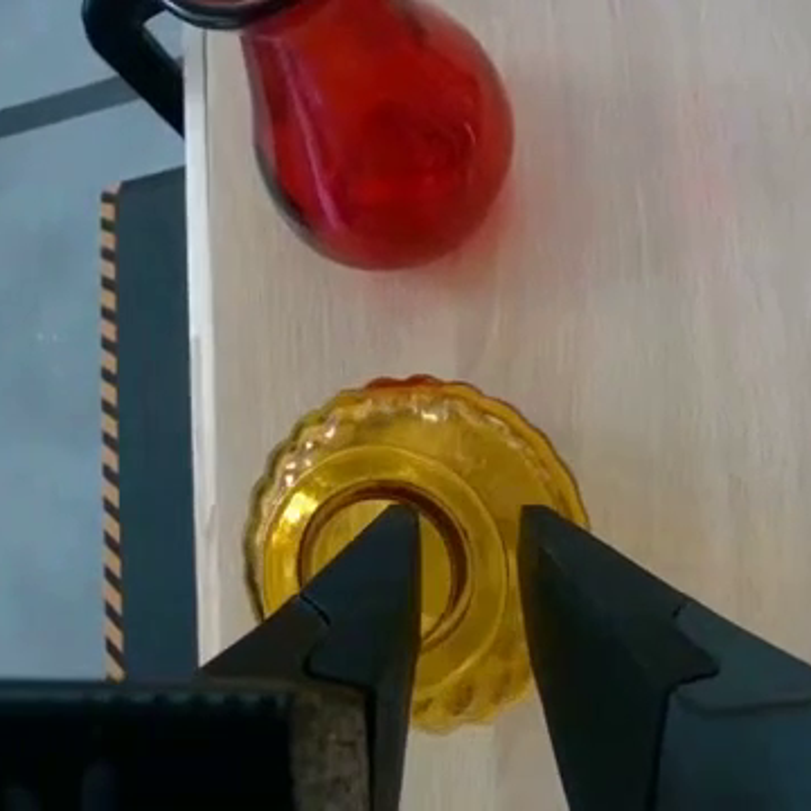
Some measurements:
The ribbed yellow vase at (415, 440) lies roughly 19 mm from the fingertips.
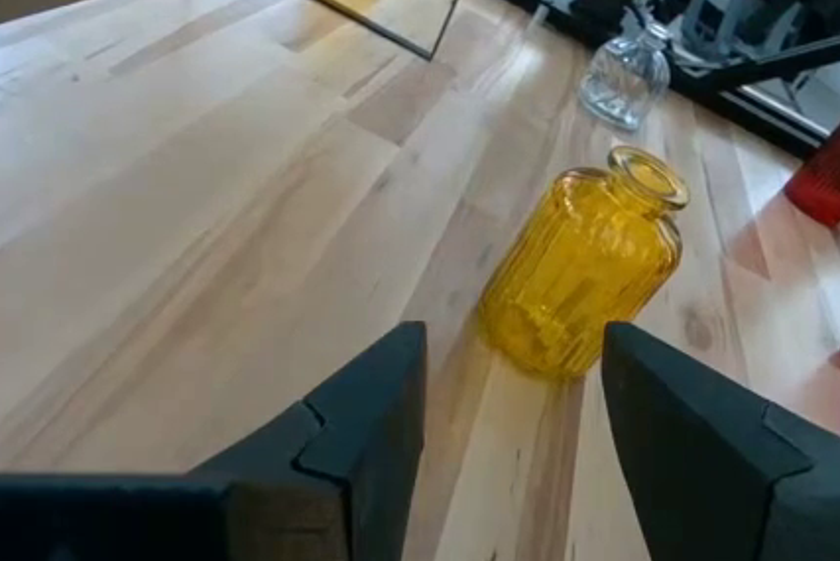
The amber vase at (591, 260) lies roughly 145 mm from the fingertips.
